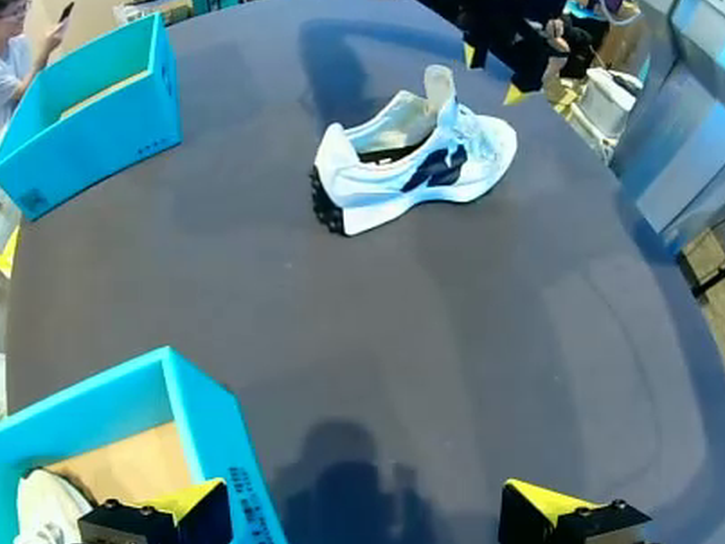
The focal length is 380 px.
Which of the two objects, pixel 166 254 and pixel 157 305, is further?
pixel 166 254

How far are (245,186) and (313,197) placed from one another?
0.103 metres

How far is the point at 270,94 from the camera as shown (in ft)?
1.939

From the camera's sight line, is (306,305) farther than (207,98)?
No

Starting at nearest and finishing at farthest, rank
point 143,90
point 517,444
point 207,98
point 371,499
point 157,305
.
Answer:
point 371,499
point 517,444
point 157,305
point 143,90
point 207,98

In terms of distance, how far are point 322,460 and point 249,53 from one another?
0.767 m

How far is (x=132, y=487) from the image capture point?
0.923 ft

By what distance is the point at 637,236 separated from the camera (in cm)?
46.8

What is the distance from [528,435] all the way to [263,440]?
26.0cm

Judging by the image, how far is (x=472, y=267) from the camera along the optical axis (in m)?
0.421

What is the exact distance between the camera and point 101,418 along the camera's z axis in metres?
0.245

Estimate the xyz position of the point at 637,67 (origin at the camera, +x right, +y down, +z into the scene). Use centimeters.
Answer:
(202.6, -168.8, 201.9)

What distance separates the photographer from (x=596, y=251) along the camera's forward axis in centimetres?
44.7

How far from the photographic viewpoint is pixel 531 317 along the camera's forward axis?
39.2cm

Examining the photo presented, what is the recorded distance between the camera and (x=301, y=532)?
0.277m

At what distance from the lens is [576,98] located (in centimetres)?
204.9

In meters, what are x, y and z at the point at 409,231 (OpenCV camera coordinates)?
(0.054, -0.048, 0.444)

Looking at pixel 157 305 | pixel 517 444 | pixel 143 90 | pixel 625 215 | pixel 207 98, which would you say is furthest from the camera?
pixel 207 98

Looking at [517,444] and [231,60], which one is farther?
[231,60]

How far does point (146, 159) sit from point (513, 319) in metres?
0.569

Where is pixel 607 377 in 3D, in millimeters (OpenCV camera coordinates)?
(281, 108, 358)

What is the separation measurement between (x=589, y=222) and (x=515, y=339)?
0.236 m

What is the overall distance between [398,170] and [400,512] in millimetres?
332
